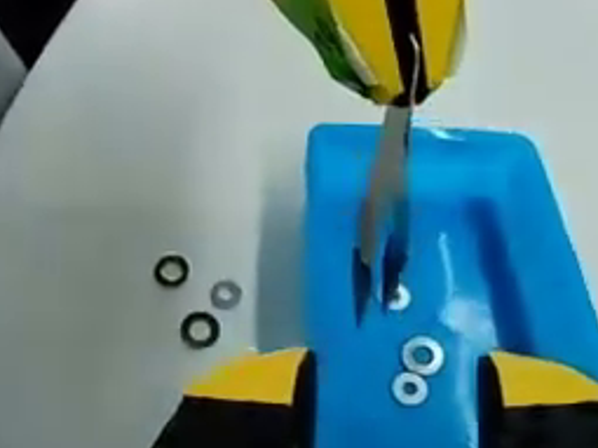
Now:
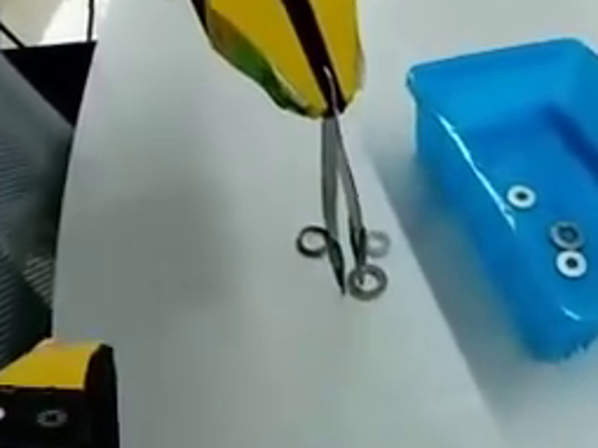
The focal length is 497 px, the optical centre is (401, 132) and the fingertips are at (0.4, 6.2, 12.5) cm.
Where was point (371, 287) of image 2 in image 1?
[202, 336]
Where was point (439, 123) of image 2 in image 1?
[326, 195]
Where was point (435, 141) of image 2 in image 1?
[318, 212]
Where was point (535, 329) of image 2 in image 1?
out of view
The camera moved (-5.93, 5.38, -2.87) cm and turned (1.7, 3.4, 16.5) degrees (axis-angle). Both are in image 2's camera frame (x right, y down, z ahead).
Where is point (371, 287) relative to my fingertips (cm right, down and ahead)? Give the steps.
In image 1: (202, 336)
Lens distortion: too large to triangulate
Depth ~ 22.9 cm
Right of the camera ~ -1.4 cm
Down from the camera ~ 7.4 cm
Offset = (right, down, depth) - fingertips = (-1.4, 7.4, 22.9) - (0.4, 6.2, 12.5) = (-1.8, 1.2, 10.4) cm
Between the fingers? no
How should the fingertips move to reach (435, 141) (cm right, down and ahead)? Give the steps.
In image 1: (318, 212)
Lens distortion: small
Without the rotation = (318, 212) rotated by (-1.7, -3.4, -16.5) degrees = (316, 253)
Parallax in x = 316 - 435 = -119 px
Pixels from centre = 316 - 401 = -85 px
Depth = (focal length * move right - pixels from centre * move ahead) / parallax = (497 * (-5.93) - (-85) * (-2.87)) / (-119) = (-2947.21 - 243.95) / (-119) = -3191.16 / (-119) = 26.8 cm
Right of the camera = (x - centre x) * depth / focal length = (435 - 401) * 26.8 / 497 = 1.8 cm
Down from the camera = (y - centre y) * depth / focal length = (141 - 132) * 26.8 / 497 = 0.5 cm
Offset = (right, down, depth) - fingertips = (1.8, 0.5, 26.8) - (0.4, 6.2, 12.5) = (1.4, -5.7, 14.3) cm
Between the fingers? no
